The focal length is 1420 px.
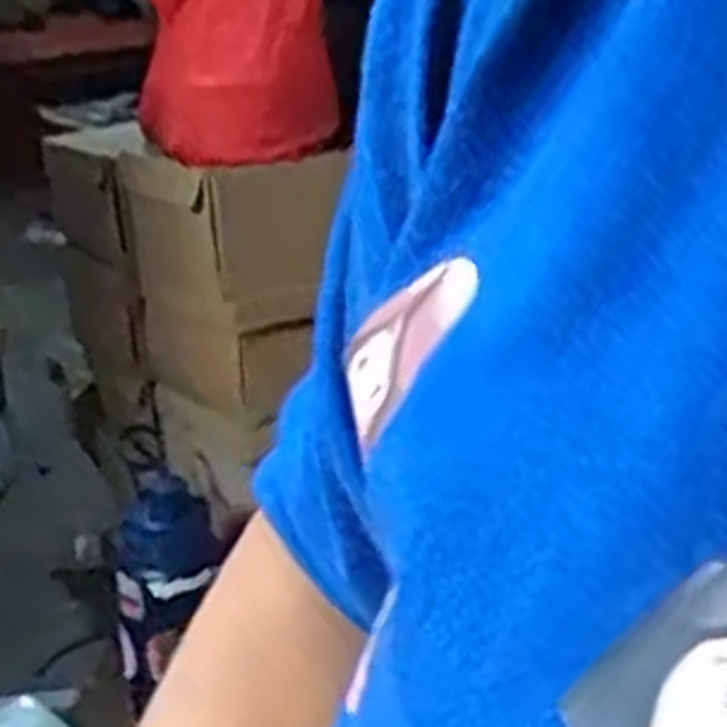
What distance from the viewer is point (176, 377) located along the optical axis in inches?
48.51

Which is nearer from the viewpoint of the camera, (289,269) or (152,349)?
(289,269)

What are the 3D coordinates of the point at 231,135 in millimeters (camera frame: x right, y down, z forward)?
(-101, -174, 1102)

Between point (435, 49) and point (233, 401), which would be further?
point (233, 401)

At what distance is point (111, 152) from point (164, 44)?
13.9 cm

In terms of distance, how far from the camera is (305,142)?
3.743 ft

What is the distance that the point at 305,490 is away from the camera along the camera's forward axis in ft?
1.121

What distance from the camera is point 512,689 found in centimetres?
16.5

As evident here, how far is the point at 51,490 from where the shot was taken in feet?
5.809

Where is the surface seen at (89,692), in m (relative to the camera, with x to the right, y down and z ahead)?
(-0.273, 0.327, 1.395)

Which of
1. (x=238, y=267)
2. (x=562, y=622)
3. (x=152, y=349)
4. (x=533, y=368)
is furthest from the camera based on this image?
(x=152, y=349)

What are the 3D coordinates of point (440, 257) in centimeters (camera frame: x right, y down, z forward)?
(1.2, -1.7, 22.9)

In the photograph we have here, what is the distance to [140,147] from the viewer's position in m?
1.220

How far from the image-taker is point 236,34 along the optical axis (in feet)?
3.608

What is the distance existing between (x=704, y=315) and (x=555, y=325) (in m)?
0.021

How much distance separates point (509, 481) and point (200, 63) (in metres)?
0.953

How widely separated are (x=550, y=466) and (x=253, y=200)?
0.961m

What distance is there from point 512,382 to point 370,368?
40 millimetres

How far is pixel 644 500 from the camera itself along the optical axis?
0.549 feet

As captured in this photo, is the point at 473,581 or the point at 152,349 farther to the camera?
the point at 152,349

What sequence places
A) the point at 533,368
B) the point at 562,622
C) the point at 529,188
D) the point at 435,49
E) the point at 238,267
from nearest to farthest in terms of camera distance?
the point at 562,622 < the point at 533,368 < the point at 529,188 < the point at 435,49 < the point at 238,267

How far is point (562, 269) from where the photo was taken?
0.191m

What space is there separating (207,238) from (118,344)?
22.3 cm
